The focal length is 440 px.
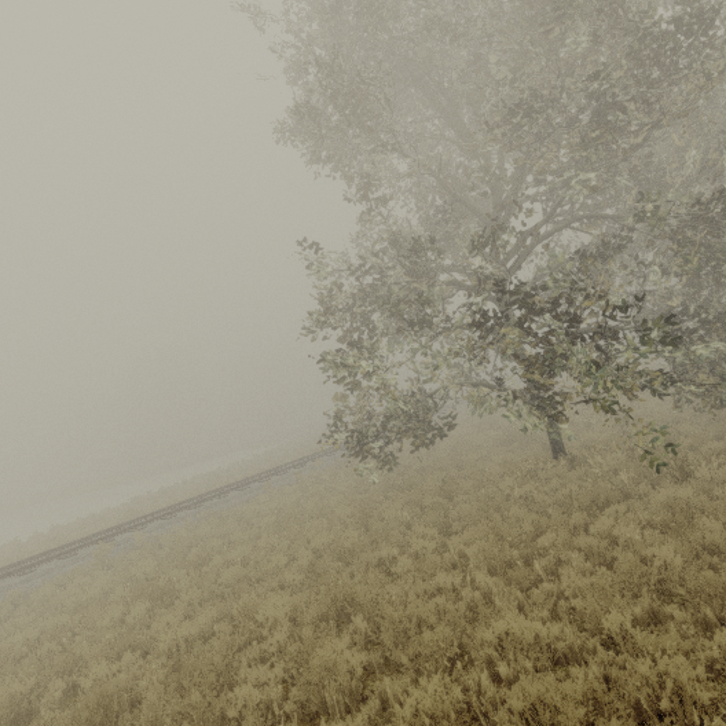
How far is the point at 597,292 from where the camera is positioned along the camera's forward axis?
7.57 meters

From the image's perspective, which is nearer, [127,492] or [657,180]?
[657,180]

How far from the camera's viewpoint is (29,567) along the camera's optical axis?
50.7 ft

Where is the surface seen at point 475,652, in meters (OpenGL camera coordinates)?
(1.42, -3.66, -5.86)

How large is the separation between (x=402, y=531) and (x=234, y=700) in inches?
236

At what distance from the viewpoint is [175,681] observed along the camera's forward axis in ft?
21.8

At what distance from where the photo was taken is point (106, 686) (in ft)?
22.2

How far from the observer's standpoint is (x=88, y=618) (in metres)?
10.2

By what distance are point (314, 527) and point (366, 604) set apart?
545 centimetres

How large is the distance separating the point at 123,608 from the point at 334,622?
534 cm

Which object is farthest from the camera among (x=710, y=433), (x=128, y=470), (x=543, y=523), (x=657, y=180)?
(x=128, y=470)

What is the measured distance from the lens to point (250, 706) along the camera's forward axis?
19.1 feet

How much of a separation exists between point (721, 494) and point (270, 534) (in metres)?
11.2

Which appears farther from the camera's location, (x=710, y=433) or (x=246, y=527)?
(x=246, y=527)

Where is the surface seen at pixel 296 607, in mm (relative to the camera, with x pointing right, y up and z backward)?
(-1262, -4558, -8565)

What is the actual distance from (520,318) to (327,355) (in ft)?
16.2

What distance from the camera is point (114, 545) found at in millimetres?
16638

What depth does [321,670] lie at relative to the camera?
19.7 feet

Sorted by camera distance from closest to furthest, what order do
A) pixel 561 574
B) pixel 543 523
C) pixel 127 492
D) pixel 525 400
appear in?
pixel 561 574, pixel 543 523, pixel 525 400, pixel 127 492

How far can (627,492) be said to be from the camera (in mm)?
10361

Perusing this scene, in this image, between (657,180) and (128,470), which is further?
(128,470)
